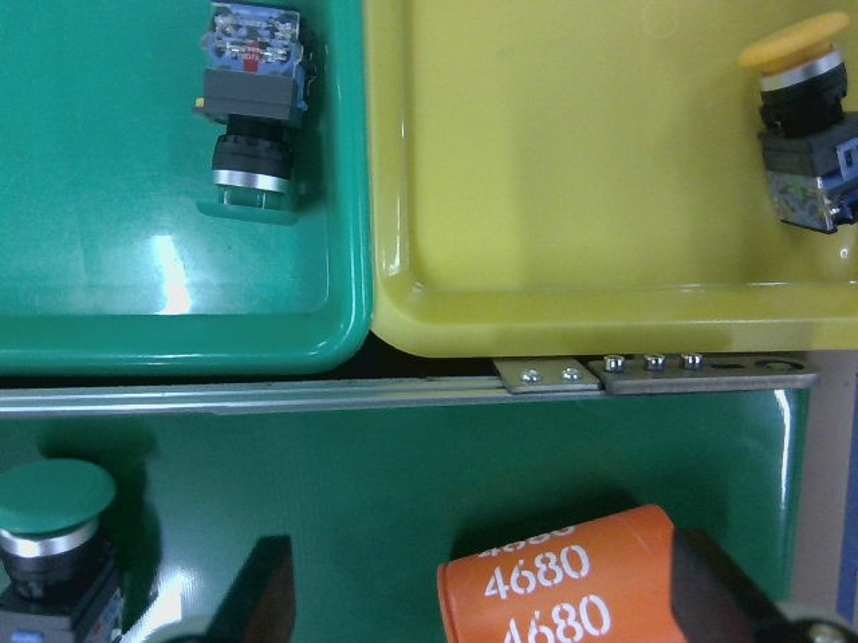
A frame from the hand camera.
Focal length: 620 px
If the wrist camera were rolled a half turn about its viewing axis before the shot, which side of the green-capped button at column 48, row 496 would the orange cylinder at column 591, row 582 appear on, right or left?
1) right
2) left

2) left

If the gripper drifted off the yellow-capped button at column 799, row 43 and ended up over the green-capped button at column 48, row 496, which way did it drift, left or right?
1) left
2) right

1) left

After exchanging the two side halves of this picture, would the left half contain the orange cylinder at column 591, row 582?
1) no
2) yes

2) yes

